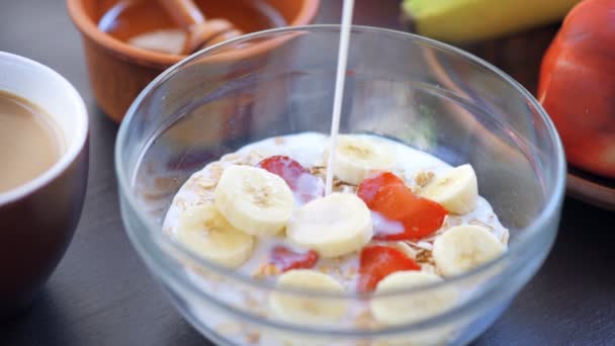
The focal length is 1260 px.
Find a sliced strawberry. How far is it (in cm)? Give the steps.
Position in the image: (400, 208)
Opposite edges: (360, 184), (435, 231)
Apparent size = √((435 - 360)² + (231 - 184)²) = 89 px
True size ≈ 3.3 cm
Depth = focal length × true size / apparent size = 1260 × 3.3 / 89 = 46.7 cm
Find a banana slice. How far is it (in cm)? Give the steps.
Position in the image: (332, 225)
Opposite edges: (286, 231), (370, 220)
Apparent size = √((370 - 286)² + (231 - 220)²) = 85 px
True size ≈ 3.1 cm
Depth = focal length × true size / apparent size = 1260 × 3.1 / 85 = 46.0 cm
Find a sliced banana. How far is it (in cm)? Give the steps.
Position in the image: (411, 300)
Opposite edges: (370, 305), (456, 291)
Apparent size = √((456 - 370)² + (305 - 291)²) = 87 px
True size ≈ 2.7 cm
Depth = focal length × true size / apparent size = 1260 × 2.7 / 87 = 39.1 cm
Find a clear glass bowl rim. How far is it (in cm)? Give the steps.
Position in the image: (263, 285)
Opposite edges: (114, 158), (563, 173)
Apparent size = √((563 - 114)² + (173 - 158)²) = 449 px
True size ≈ 15.0 cm
Depth = focal length × true size / apparent size = 1260 × 15.0 / 449 = 42.1 cm
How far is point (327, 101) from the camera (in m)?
0.542
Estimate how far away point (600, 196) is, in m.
0.503
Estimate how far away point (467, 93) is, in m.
0.517
